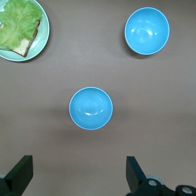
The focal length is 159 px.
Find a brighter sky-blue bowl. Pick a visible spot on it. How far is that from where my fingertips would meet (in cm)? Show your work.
Where the fingertips would meet: at (80, 159), depth: about 16.4 cm
Brighter sky-blue bowl: at (147, 30), depth: about 50.1 cm
Forward = object depth - fingertip depth = 50.1 - 16.4 = 33.7 cm
Right of the fingertips: about 19.2 cm
Down from the fingertips: about -28.2 cm
Total distance = sqrt(forward^2 + right^2 + down^2) = sqrt(33.7^2 + 19.2^2 + (-28.2)^2) = 48.0 cm
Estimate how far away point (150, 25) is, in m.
0.50
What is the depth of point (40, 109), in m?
0.53
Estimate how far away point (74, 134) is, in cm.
55.1
